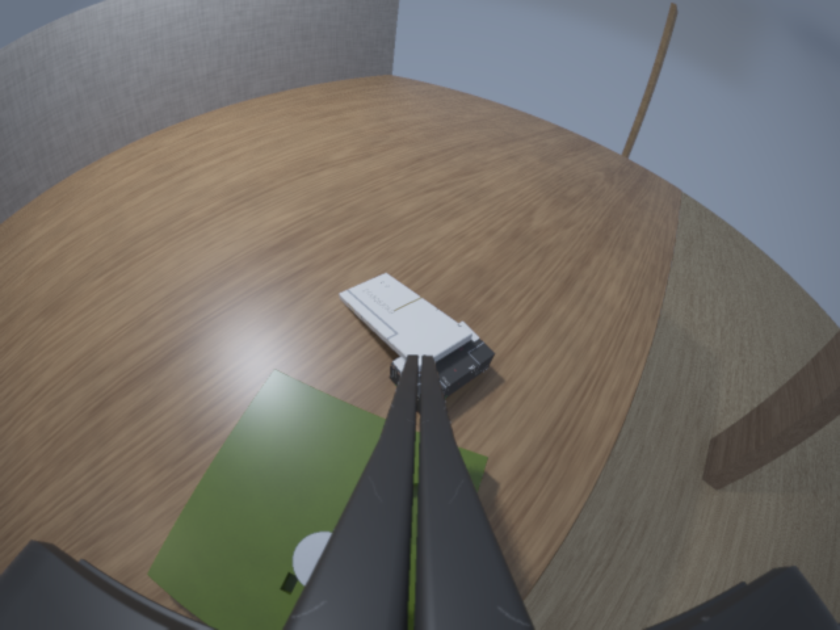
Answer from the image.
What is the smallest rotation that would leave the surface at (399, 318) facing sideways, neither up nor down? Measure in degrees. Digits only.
77
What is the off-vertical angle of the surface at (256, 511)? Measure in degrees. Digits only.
90
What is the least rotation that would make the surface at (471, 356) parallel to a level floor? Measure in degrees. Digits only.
0
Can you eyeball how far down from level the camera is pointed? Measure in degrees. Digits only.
48
